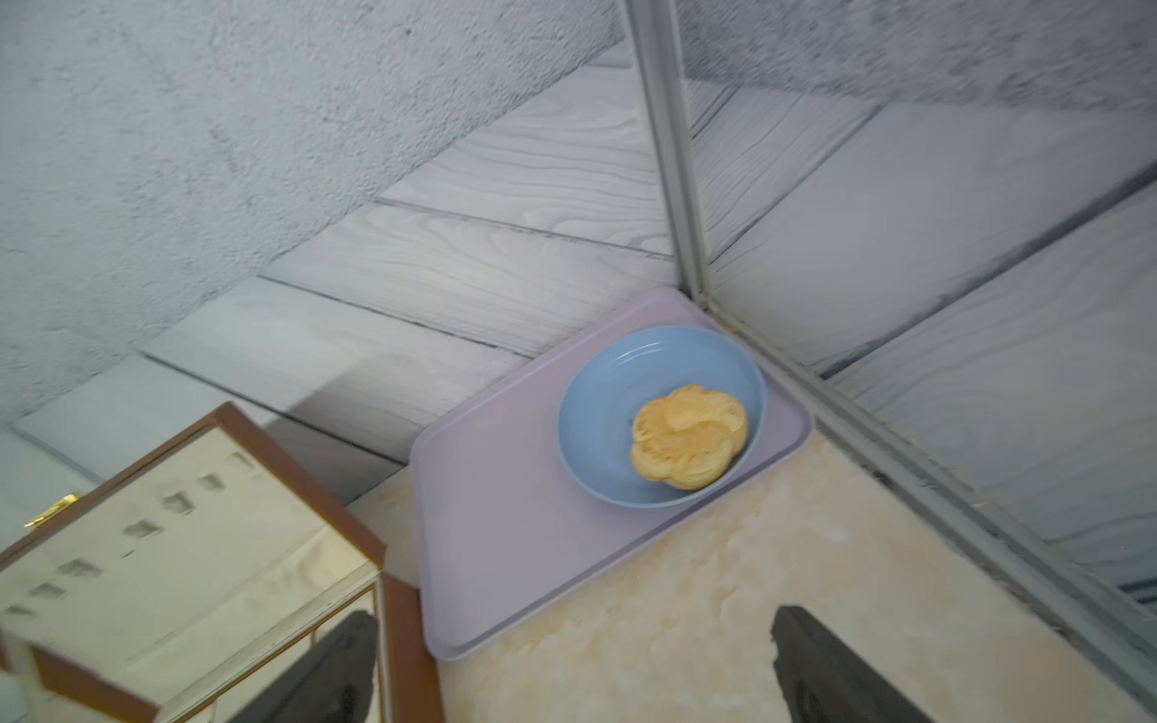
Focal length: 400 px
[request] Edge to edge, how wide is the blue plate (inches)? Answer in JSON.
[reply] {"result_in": 7.6}
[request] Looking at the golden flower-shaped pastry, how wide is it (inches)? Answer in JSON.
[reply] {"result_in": 3.4}
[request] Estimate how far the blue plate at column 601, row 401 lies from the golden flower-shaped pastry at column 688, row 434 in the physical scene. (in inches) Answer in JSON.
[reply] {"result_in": 4.5}
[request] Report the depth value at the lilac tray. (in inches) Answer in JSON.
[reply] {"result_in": 15.5}
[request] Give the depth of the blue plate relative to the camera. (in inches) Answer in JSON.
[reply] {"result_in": 16.8}
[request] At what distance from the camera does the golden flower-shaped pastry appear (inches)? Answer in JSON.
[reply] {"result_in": 13.2}
